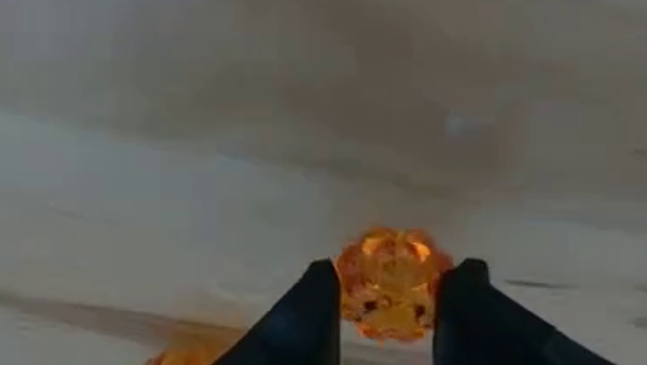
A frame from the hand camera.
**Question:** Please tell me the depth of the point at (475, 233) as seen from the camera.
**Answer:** About 11.4 centimetres.

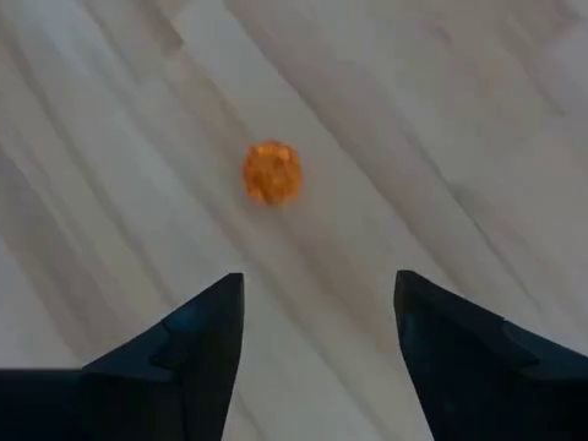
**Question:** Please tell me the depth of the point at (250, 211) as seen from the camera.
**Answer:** About 16.1 centimetres.

